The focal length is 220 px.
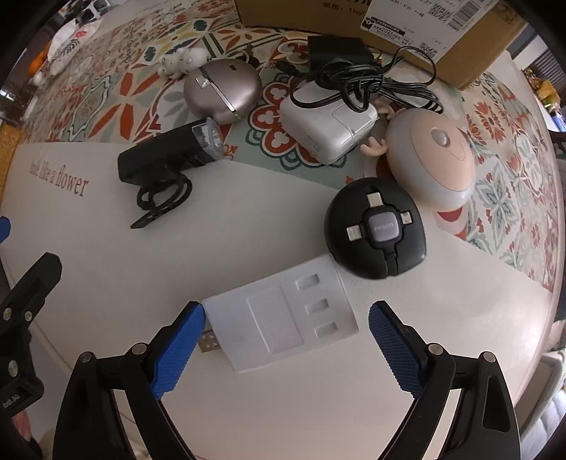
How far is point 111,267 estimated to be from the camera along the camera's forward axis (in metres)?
0.129

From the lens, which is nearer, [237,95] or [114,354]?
[237,95]

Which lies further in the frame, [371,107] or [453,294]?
[453,294]

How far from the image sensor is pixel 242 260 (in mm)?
126

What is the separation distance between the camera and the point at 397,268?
10.0cm

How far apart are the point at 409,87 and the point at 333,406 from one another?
219 millimetres

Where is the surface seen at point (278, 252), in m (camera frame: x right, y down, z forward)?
(-0.005, 0.005, 0.126)

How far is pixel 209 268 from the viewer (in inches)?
4.98

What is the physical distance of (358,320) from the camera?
122 mm

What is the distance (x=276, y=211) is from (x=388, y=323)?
8.6cm

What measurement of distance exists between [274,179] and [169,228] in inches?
2.95

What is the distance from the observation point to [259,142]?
0.128m

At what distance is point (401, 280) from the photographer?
0.122 m

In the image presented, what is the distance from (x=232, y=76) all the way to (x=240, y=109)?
0.081ft

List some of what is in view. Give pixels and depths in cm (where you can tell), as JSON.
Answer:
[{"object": "round black cable hub", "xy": [376, 228]}, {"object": "white adapter", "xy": [325, 127], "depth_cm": 9.8}, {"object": "white flat USB charger", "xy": [283, 325], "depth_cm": 10.8}, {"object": "black bike light", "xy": [169, 155], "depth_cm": 10.4}, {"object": "pink round lamp", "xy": [435, 163], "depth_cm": 9.3}, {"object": "metallic oval case", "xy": [222, 90], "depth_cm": 10.2}]

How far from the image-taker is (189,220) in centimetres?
12.8

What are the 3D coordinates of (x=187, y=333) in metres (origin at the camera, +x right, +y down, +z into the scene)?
(-0.046, 0.042, 0.088)
